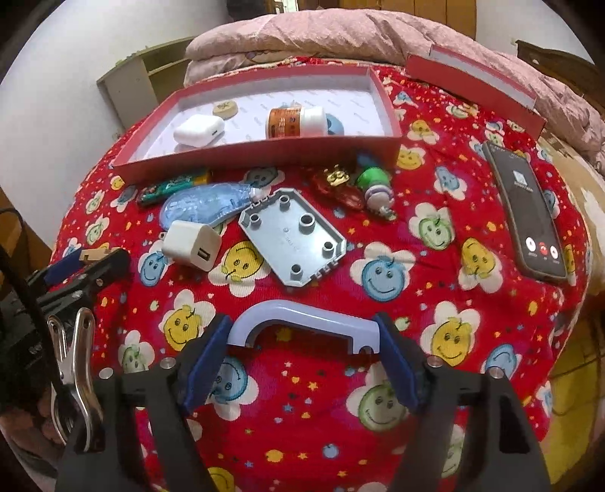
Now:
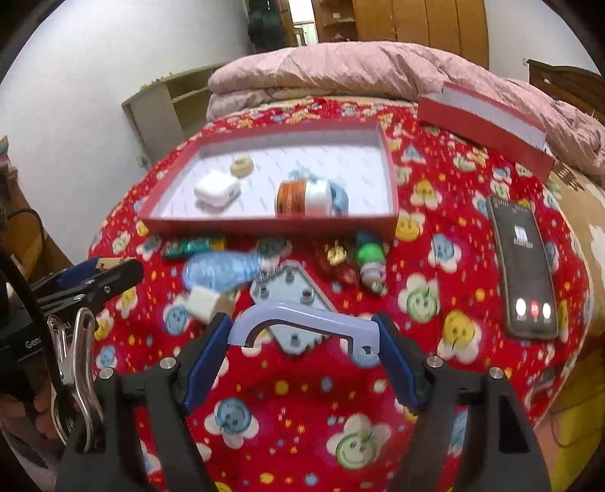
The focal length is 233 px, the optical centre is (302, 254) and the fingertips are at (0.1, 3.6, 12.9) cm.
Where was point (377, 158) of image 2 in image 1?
[369, 100]
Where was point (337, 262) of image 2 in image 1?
[339, 183]
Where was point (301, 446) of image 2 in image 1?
[314, 409]
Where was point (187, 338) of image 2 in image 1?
[166, 288]
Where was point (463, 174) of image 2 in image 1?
[457, 120]
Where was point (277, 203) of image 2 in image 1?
[269, 126]
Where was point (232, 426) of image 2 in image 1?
[225, 392]
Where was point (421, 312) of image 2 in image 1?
[435, 239]
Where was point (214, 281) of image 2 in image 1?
[197, 214]
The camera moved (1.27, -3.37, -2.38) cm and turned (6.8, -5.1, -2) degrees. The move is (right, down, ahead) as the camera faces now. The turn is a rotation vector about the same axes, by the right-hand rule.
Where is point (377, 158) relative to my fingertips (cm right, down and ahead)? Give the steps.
Match in image 1: (369, 100)
Lens distortion: too large to triangulate
Depth by eye: about 25.9 cm
Right of the camera: about 9.3 cm
Down from the camera: about -11.7 cm
Offset = (right, down, depth) - fingertips = (9.3, -11.7, 25.9) - (0.1, 3.6, 12.9) = (9.2, -15.3, 13.0) cm
If I closed now, would that point be between the fingertips? no
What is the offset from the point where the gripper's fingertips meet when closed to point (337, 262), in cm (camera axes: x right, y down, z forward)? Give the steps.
Match in image 1: (339, 183)
Lens distortion: small
With the camera's turn undone = (339, 183) rotated by (-6.8, 5.1, 2) degrees = (361, 213)
Parallax in y = 213 - 262 = -49 px
Pixels from centre = 213 - 254 = -41 px
Depth = (focal length * move down - pixels from centre * move ahead) / parallax = (233 * (-3.37) - (-41) * (-2.38)) / (-49) = (-785.21 - 97.58) / (-49) = -882.79 / (-49) = 18.0 cm
Right of the camera = (x - centre x) * depth / focal length = (337 - 302) * 18.0 / 233 = 2.7 cm
Down from the camera = (y - centre y) * depth / focal length = (262 - 254) * 18.0 / 233 = 0.6 cm
Offset = (right, down, depth) - fingertips = (2.7, 0.6, 18.0) - (0.1, 3.6, 12.9) = (2.6, -3.0, 5.1) cm
If I closed now, would that point be between the fingertips? no
